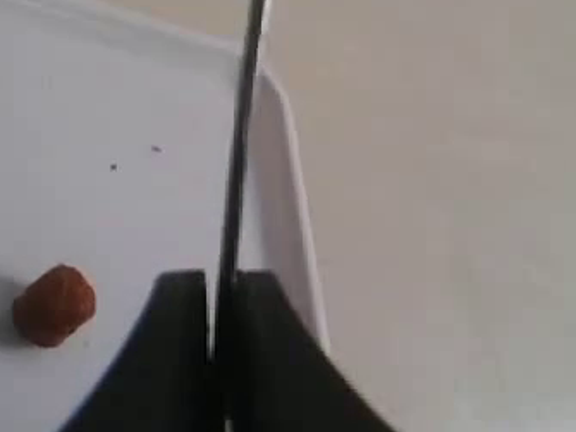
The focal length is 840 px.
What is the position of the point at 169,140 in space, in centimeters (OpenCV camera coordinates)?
(-4.9, -3.1, 34.9)

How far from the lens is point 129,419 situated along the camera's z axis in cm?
8.1

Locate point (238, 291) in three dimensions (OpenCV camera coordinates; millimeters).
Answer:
(-6, 9, 109)

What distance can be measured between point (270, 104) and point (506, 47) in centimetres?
24.2

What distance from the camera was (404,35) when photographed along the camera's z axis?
501 mm

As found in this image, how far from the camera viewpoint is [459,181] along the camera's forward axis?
0.472 meters

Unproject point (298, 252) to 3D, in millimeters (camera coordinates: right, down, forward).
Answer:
(4, 15, 365)

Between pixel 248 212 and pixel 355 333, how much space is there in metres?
0.069

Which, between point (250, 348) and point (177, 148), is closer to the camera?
point (250, 348)

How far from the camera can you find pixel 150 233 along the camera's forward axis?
1.064 ft

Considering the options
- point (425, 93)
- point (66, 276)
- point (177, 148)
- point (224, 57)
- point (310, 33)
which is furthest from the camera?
point (425, 93)

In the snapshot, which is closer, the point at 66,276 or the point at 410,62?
the point at 66,276

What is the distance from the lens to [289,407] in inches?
3.29

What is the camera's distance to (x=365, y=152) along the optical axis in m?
0.431

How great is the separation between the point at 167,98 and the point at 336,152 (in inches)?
3.83

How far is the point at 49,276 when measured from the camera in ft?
0.878

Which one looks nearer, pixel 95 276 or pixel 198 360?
pixel 198 360

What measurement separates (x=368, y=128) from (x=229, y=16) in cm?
9.3

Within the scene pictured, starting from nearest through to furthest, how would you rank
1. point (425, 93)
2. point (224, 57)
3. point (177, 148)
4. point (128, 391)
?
1. point (128, 391)
2. point (177, 148)
3. point (224, 57)
4. point (425, 93)

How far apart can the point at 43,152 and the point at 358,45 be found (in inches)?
8.56

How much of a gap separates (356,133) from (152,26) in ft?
0.417

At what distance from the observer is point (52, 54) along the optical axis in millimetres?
328

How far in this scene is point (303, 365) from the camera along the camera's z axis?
9.2 centimetres
